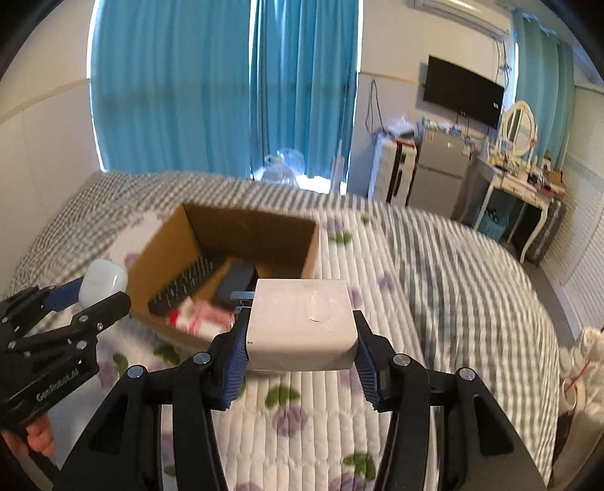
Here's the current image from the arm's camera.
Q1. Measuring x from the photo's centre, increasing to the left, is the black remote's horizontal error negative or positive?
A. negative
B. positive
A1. B

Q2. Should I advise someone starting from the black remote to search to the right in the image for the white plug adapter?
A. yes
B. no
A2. A

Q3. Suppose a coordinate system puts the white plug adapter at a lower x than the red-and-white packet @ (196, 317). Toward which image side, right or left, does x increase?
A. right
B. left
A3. B

